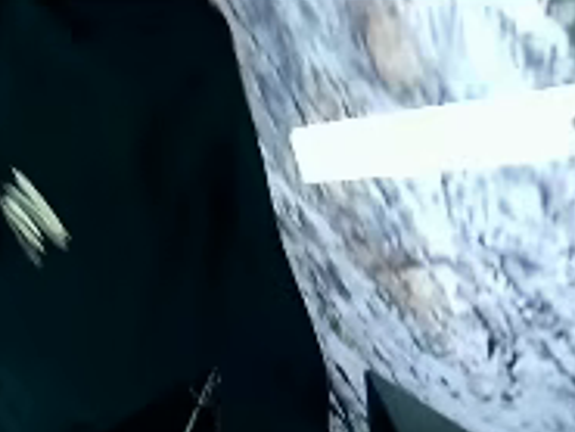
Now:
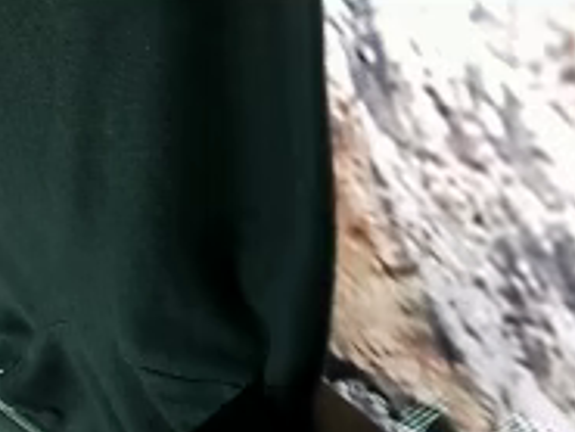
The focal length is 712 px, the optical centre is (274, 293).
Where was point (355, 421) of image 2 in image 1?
on the gripper
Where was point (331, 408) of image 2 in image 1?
on the gripper
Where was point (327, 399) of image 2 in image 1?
on the gripper
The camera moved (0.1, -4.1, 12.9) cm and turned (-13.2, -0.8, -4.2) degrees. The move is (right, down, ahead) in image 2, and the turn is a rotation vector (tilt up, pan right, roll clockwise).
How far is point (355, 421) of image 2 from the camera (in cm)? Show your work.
Match in image 1: it moves with the camera, so can't triangulate
Estimated depth ≈ 13.4 cm
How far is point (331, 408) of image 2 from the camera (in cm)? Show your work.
Match in image 1: it moves with the camera, so can't triangulate
Estimated depth ≈ 13.9 cm
